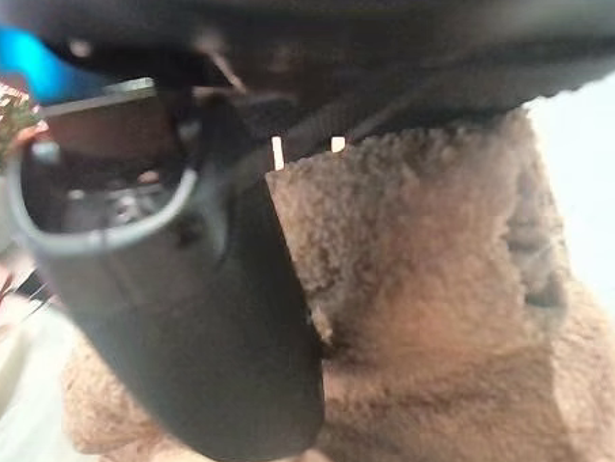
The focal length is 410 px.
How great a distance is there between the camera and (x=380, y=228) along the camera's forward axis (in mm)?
80

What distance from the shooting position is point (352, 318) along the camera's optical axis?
8.8 centimetres

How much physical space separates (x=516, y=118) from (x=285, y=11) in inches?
1.66

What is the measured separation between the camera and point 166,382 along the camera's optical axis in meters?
0.069

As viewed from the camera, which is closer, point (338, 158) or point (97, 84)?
point (97, 84)

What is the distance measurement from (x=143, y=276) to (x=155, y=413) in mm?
34

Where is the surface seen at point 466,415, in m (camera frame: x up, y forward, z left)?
(-0.039, 0.084, -0.034)

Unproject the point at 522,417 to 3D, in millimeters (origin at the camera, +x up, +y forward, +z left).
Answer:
(-38, 80, -44)

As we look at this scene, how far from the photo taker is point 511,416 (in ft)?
0.264

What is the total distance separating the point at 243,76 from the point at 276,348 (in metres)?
0.046

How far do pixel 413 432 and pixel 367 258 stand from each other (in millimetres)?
42

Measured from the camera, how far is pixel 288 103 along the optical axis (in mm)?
62

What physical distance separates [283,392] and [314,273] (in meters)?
0.025

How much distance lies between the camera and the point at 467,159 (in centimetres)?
7.0

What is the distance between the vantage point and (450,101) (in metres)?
0.061

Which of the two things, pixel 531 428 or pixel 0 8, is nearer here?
pixel 0 8

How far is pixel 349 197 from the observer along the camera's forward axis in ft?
0.260

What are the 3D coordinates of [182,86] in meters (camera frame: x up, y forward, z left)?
(0.020, 0.058, 0.017)

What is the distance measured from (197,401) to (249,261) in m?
0.028

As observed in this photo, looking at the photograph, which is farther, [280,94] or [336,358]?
[336,358]

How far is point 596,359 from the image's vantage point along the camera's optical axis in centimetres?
8.4
